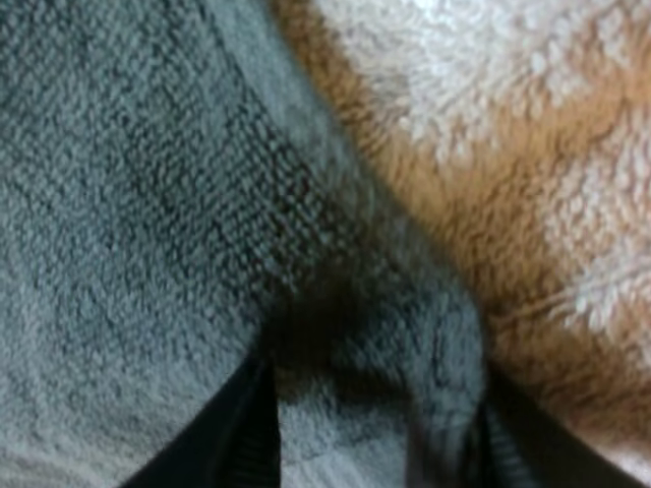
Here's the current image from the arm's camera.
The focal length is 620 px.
### how far is it point <125, 81> to point <1, 338>
a. 0.088 m
b. 0.221 m
c. 0.139 m
a

### Length of the straight line joining point <7, 105> and point <616, 222>?
a. 0.111 m
b. 0.215 m
a

### I'd like the distance from the camera to point <616, 222>.
a. 0.144 m
b. 0.088 m
b

### What distance is point <125, 81> from the camera at?
a. 0.054 m
b. 0.111 m
c. 0.026 m
d. 0.013 m
b

